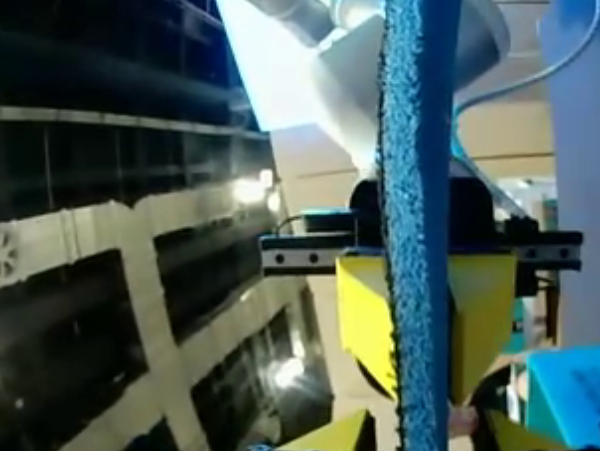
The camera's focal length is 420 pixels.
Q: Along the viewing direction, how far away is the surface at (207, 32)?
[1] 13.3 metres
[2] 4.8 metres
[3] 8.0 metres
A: 2
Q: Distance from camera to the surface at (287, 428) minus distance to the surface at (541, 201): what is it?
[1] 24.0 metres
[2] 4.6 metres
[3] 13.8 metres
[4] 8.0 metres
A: 2
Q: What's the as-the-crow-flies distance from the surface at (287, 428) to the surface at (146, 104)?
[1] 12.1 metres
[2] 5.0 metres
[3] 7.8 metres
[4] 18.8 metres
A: 2
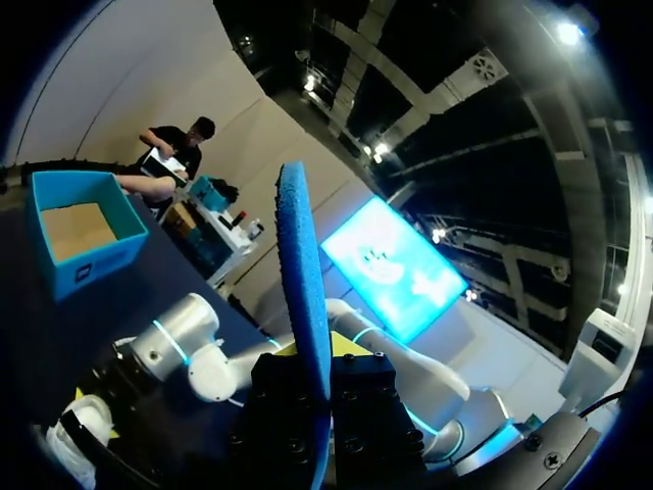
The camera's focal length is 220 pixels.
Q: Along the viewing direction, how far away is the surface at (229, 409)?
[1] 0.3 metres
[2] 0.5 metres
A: 2
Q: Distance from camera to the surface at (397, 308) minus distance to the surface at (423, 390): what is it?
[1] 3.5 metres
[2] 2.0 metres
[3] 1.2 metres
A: 3
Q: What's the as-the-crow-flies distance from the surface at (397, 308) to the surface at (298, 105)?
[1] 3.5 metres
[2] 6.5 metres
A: 2
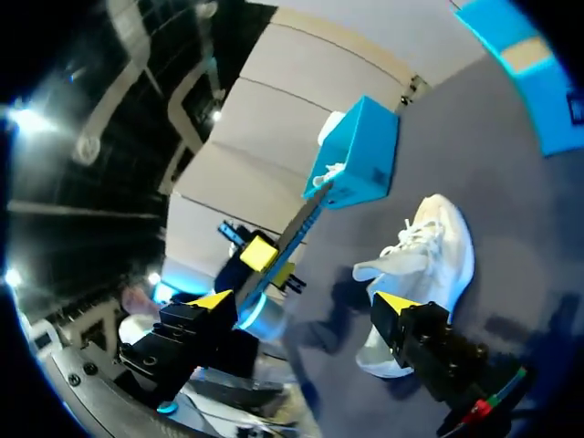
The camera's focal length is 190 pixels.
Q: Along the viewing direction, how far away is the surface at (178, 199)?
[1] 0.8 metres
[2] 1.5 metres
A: 2
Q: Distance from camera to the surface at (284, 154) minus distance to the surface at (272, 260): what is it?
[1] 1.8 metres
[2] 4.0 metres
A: 1
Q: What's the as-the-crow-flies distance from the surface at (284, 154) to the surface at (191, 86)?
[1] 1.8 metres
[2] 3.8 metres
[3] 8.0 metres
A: 2
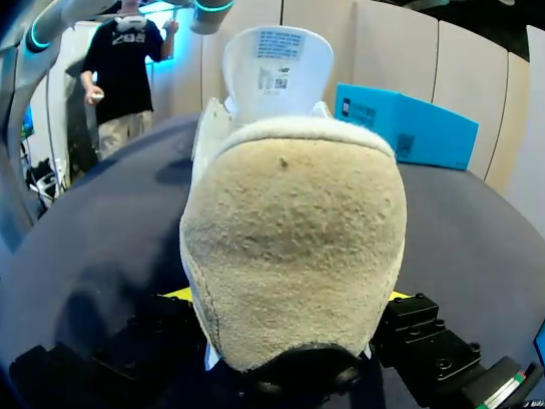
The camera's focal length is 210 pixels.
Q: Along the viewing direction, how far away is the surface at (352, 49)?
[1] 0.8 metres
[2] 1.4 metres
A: 2
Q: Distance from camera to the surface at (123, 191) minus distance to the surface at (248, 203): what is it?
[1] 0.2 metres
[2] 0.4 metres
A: 1
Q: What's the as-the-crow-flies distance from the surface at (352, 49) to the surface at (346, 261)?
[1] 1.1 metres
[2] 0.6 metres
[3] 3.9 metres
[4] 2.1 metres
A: 4
